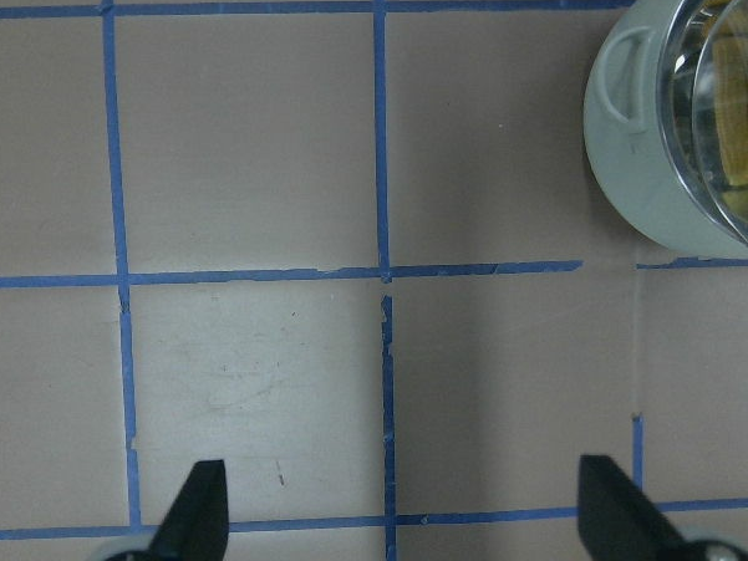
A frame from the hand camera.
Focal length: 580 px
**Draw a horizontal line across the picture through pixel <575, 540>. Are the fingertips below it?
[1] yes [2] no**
[2]

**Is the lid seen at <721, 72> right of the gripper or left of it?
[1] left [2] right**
[2]

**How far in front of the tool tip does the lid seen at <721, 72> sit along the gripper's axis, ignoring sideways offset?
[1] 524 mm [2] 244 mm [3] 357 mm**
[2]

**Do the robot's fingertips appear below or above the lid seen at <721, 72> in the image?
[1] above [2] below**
[2]

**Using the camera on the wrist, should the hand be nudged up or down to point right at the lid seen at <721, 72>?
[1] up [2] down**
[1]

